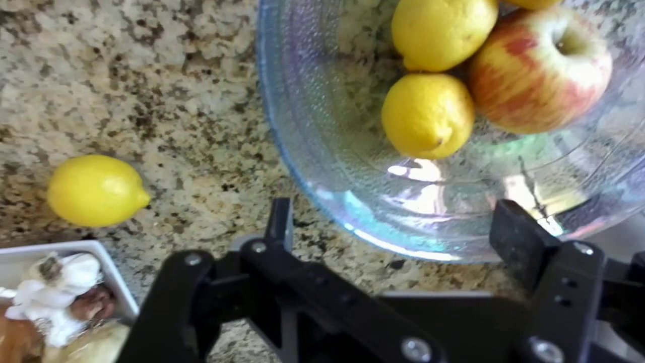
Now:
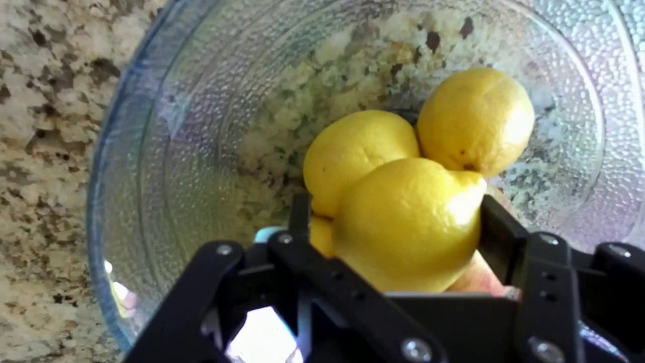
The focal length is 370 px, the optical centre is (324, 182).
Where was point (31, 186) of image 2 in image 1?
[191, 101]
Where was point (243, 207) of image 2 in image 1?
[345, 88]
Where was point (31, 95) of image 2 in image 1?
[177, 26]
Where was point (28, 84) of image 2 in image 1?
[173, 18]
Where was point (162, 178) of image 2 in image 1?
[292, 51]
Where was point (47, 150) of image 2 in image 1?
[195, 69]
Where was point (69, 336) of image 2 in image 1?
[238, 216]
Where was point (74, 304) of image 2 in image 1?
[236, 191]
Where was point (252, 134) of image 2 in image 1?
[342, 19]
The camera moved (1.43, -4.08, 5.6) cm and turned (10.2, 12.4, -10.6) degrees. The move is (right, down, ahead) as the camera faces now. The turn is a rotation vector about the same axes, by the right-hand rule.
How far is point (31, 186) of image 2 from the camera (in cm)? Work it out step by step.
In image 1: (191, 101)
Lens distortion: small
Without the rotation = (191, 101) rotated by (-10.2, -12.4, 10.6) degrees = (111, 131)
Disparity in x = 111 - 31 = 80 px
Pixels from centre = 111 - 324 = -213 px
Depth = (focal length * move right - pixels from centre * move ahead) / disparity = (370 * 1.43 - (-213) * 5.6) / 80 = (529.1 - (-1192.8)) / 80 = 1721.9 / 80 = 21.5 cm
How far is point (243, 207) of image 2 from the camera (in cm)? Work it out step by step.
In image 1: (345, 88)
Lens distortion: small
Without the rotation = (345, 88) rotated by (-10.2, -12.4, 10.6) degrees = (276, 153)
Disparity in y = 153 - 207 = -54 px
Pixels from centre = 153 - 182 = -29 px
Depth = (focal length * move down - pixels from centre * move ahead) / disparity = (370 * (-4.08) - (-29) * 5.6) / (-54) = (-1509.6 - (-162.4)) / (-54) = -1347.2 / (-54) = 24.9 cm
